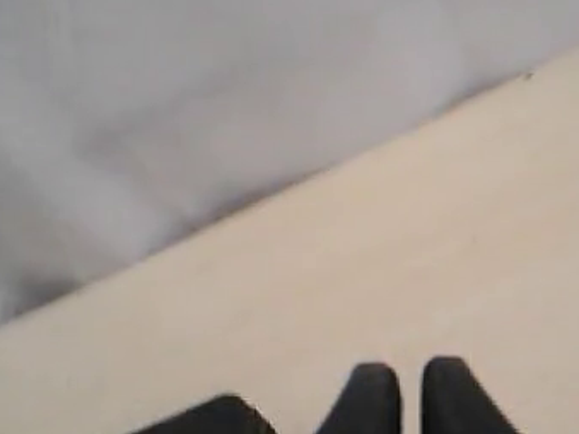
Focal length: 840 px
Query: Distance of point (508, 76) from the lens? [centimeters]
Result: 59.6
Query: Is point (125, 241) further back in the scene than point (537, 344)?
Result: yes
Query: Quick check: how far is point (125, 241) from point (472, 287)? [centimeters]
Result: 28.3
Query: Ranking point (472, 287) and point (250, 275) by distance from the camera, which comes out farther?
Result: point (250, 275)
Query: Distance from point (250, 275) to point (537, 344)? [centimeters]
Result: 21.4
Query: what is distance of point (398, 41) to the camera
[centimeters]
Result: 56.3
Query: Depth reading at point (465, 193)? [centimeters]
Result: 52.5
